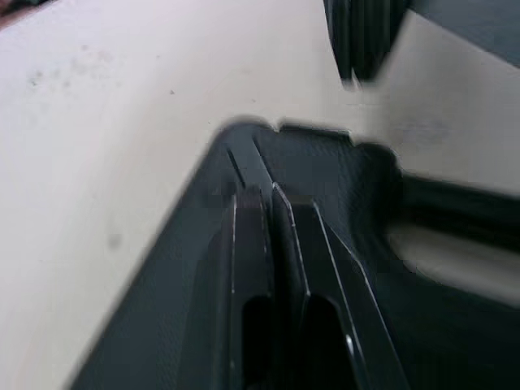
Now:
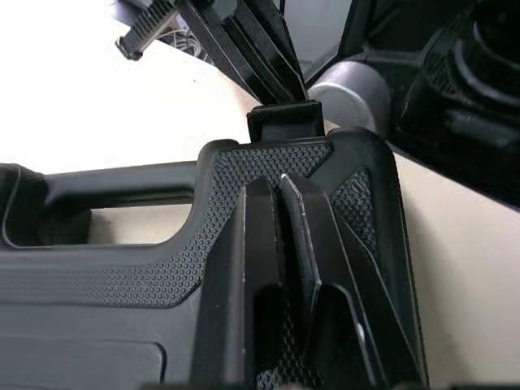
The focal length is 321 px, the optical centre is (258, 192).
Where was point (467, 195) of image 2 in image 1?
out of view
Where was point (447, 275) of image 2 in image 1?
out of view
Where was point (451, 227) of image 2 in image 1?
out of view
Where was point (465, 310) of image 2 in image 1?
out of view
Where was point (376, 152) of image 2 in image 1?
moved
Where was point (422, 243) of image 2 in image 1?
out of view
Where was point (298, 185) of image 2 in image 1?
on the gripper
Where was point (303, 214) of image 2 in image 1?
on the gripper
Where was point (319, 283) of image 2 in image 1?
on the gripper
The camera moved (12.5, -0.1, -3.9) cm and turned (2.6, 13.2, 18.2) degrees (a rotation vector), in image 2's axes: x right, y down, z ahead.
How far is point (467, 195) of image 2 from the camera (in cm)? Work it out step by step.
Match in image 1: out of view, so can't triangulate
Depth by eye ~ 14.2 cm
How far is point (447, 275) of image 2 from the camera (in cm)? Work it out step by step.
Match in image 1: out of view, so can't triangulate
Depth by eye ~ 13.3 cm
